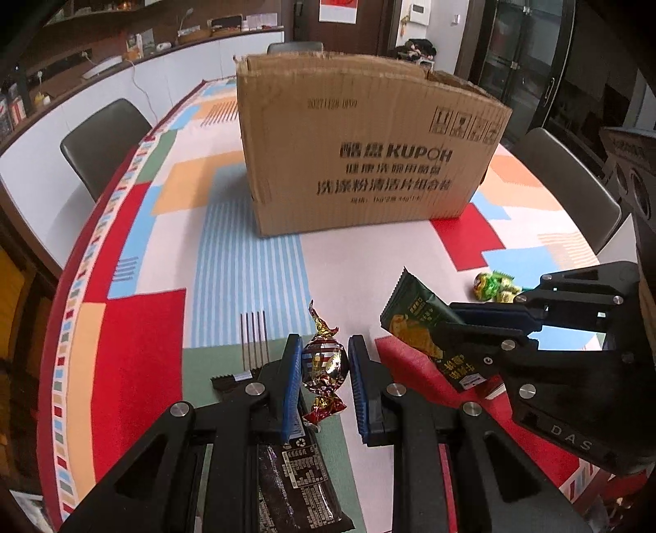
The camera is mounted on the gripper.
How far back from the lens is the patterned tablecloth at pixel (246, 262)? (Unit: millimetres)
217
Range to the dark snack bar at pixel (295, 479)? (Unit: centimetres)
11.4
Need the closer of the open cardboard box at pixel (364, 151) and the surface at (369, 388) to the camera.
surface at (369, 388)
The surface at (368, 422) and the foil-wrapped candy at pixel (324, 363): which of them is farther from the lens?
foil-wrapped candy at pixel (324, 363)
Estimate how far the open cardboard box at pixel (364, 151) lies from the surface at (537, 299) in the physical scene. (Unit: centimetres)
15.4
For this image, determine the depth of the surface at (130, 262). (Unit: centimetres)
21.0
